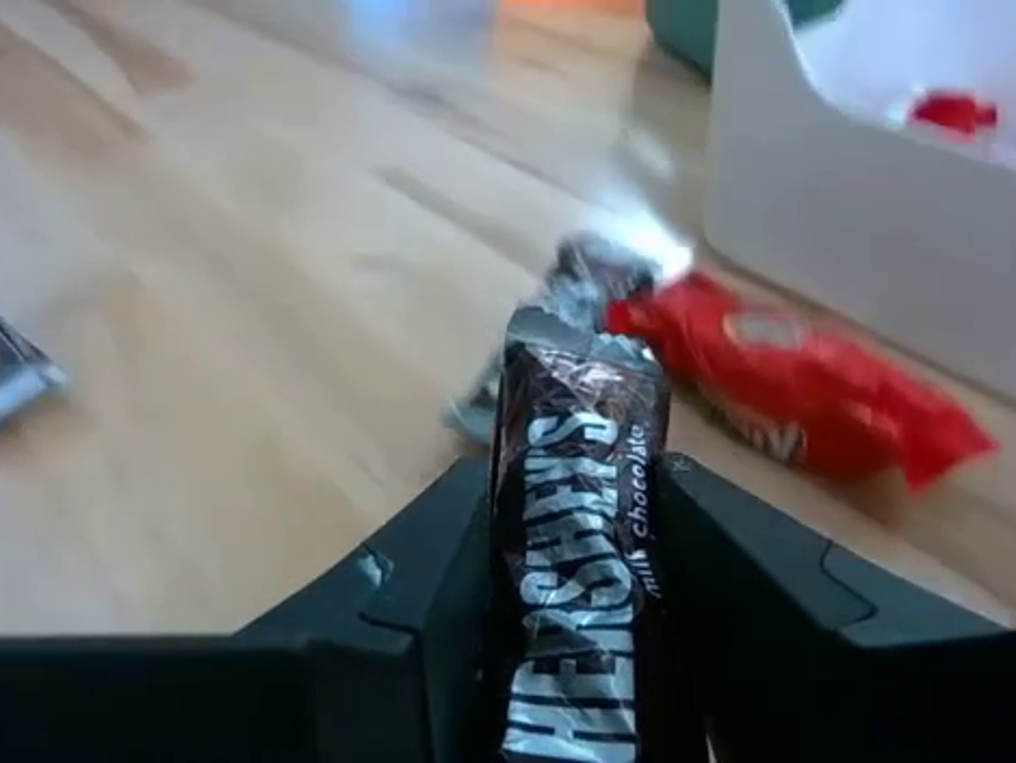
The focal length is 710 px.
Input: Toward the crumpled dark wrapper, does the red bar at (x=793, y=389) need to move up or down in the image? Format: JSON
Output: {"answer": "up"}
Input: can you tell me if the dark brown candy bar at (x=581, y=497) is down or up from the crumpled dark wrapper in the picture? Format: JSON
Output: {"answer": "down"}
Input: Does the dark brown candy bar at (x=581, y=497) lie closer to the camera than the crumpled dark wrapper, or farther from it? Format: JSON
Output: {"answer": "closer"}
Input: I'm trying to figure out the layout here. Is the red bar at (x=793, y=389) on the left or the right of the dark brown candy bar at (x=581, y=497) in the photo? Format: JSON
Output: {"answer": "right"}
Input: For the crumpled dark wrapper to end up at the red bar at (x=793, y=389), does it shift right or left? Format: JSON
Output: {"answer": "right"}
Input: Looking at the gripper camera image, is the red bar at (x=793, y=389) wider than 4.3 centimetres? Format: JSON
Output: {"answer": false}
